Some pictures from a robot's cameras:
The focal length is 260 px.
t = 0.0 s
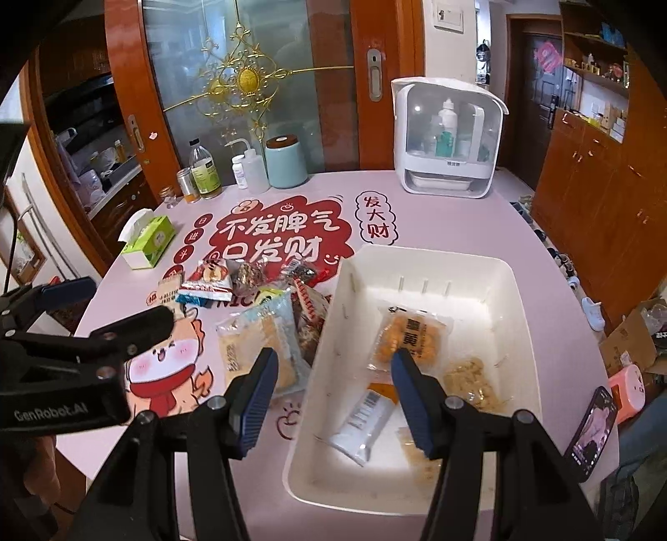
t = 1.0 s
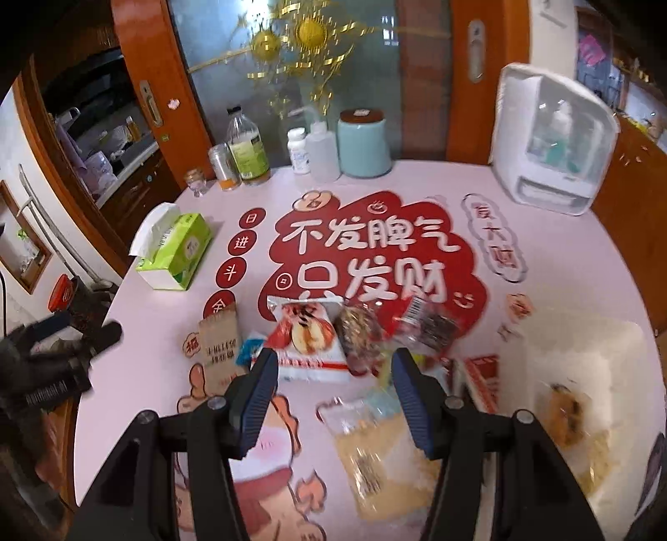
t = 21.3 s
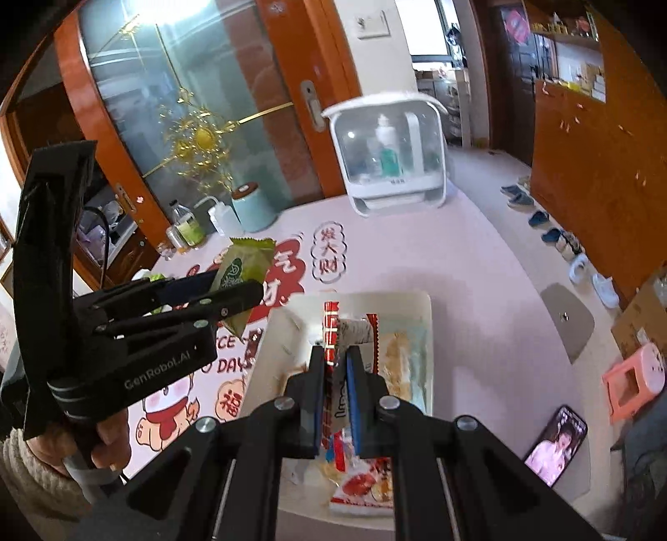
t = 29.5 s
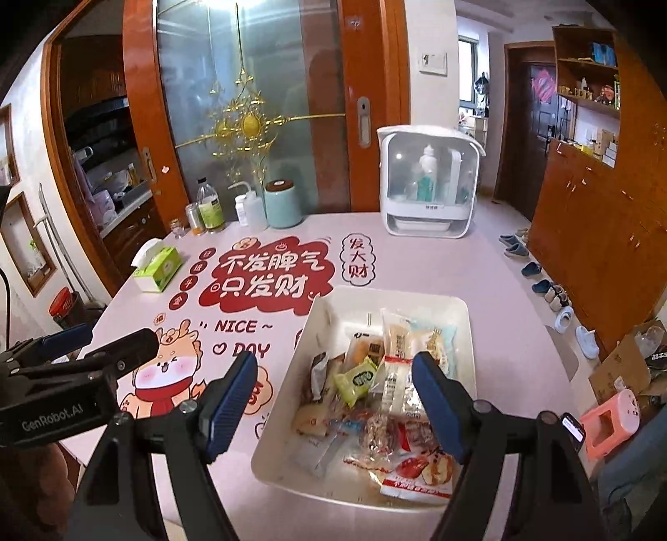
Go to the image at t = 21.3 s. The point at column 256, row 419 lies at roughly 0.068 m from the camera.
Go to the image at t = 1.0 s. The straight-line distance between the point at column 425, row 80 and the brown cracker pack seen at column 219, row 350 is 0.657 m.
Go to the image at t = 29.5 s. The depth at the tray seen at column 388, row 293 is 0.405 m.
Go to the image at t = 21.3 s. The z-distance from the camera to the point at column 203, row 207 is 0.805 m.
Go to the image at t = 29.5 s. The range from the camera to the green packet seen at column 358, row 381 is 0.315 m.
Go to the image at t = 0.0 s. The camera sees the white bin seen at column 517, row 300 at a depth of 0.268 m.
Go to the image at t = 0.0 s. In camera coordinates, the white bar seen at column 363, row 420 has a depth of 0.258 m.
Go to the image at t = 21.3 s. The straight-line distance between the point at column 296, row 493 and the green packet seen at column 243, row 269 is 0.322 m.
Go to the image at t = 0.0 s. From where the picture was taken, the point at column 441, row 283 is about 0.367 m away.
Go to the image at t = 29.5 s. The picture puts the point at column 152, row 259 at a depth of 0.580 m.
